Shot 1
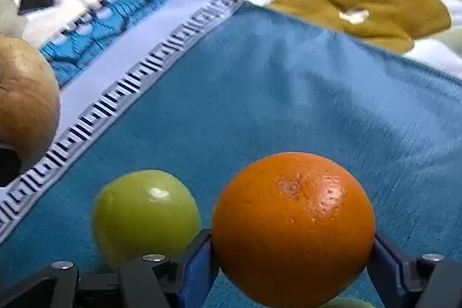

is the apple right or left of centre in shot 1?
left

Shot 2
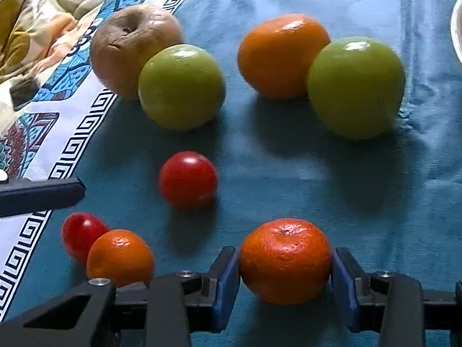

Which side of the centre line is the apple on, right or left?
right

